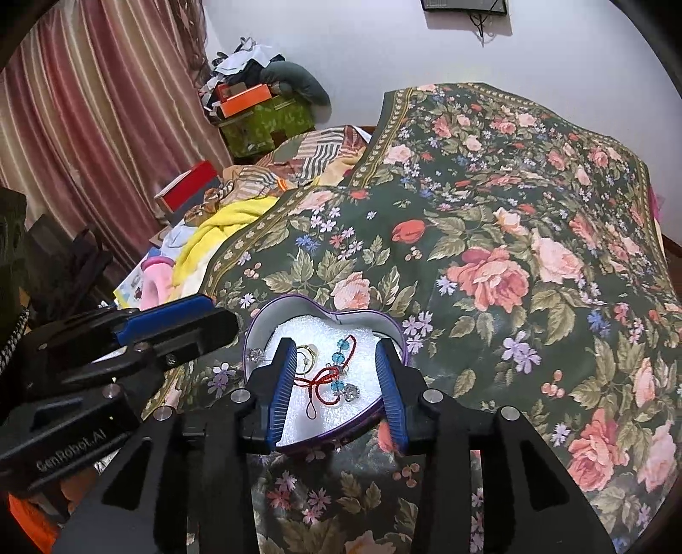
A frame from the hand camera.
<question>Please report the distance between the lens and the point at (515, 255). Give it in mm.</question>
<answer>166 mm</answer>
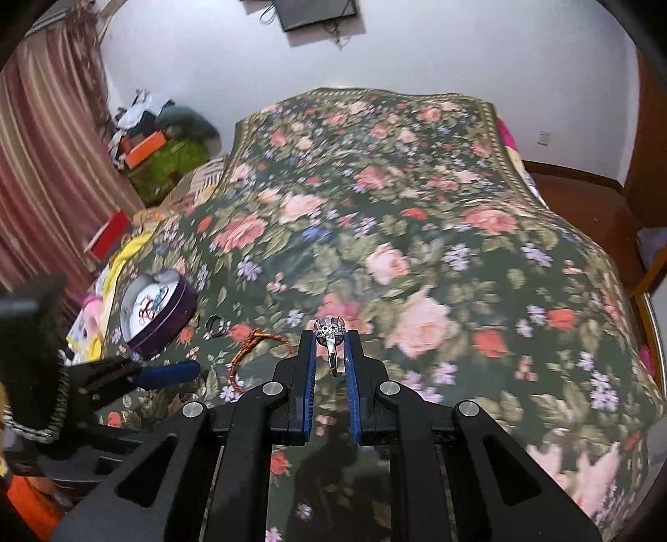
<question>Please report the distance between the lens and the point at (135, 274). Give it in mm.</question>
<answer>311 mm</answer>
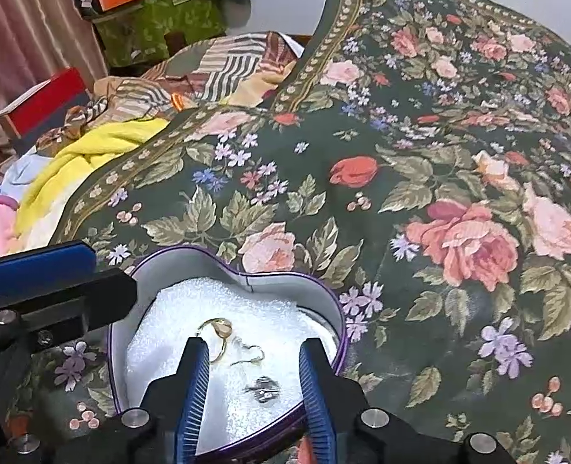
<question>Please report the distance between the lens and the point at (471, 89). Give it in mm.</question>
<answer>430 mm</answer>
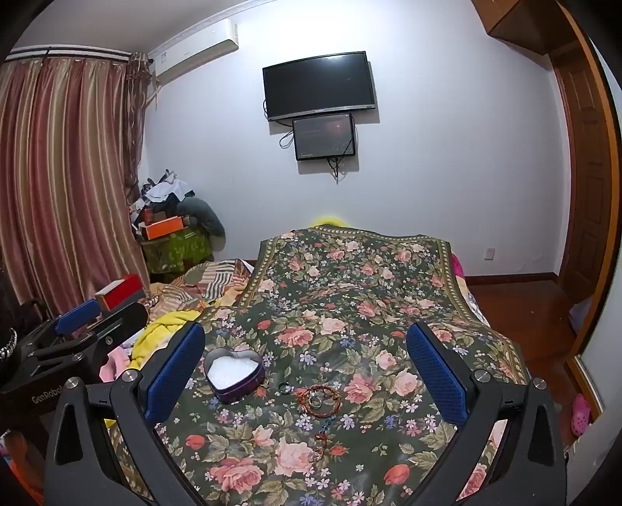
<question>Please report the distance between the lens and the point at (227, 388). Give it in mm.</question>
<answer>298 mm</answer>
